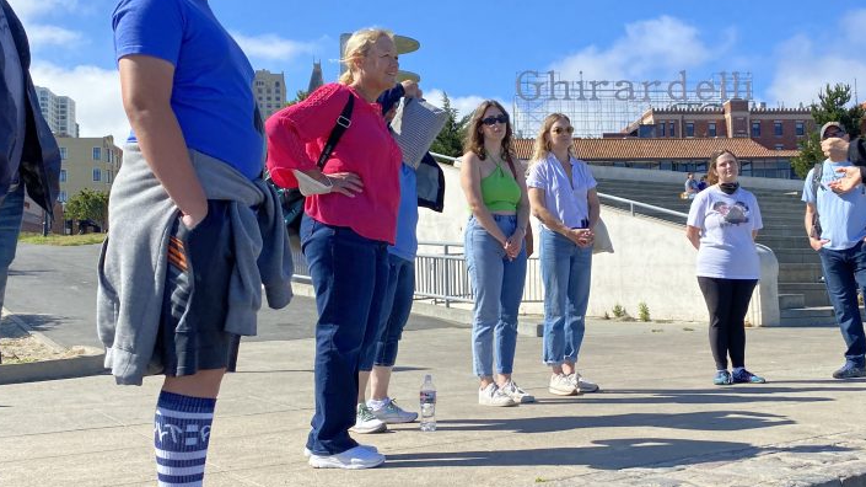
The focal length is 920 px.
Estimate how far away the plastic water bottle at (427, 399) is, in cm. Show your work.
Edge pixels: (427, 374), (427, 432)
True span ≈ 29.8 cm
Span in pixels = 432 - 374 = 58 px
Depth = focal length * true span / span in pixels = 920 * 29.8 / 58 = 472.7 cm
